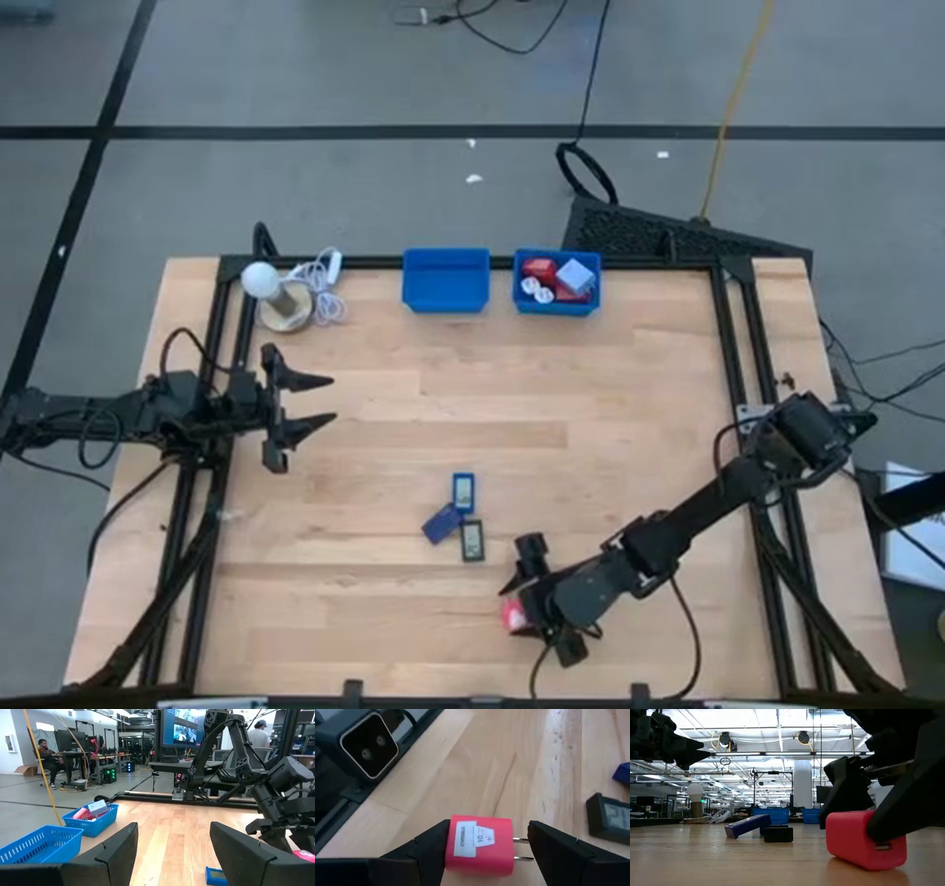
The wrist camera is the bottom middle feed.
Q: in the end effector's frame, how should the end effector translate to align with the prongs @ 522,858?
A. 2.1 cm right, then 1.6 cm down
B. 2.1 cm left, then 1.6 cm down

A

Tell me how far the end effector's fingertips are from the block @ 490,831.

1.9 cm

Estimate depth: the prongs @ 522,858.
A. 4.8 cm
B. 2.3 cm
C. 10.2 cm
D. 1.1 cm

C

